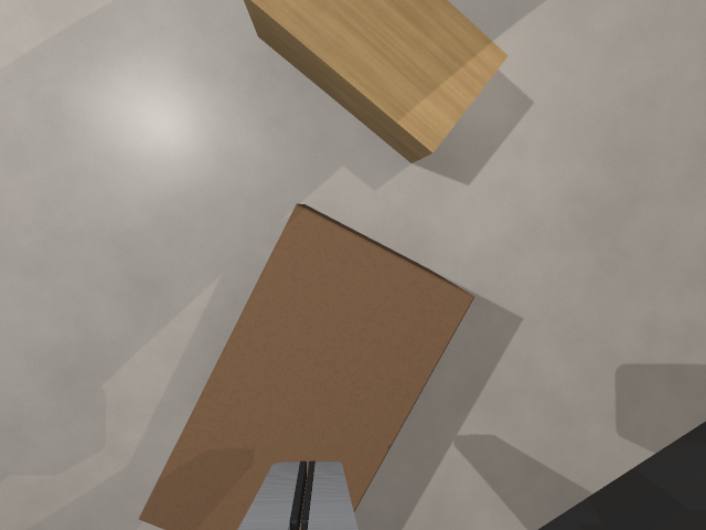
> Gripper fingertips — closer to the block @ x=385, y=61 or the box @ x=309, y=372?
The box.
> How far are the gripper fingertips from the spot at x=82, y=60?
22.1 cm.
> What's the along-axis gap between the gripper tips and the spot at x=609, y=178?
13.5 cm.
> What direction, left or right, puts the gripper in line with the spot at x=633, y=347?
Right.
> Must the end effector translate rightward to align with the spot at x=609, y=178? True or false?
True.
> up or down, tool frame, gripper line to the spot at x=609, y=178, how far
Up: 8.2 cm.
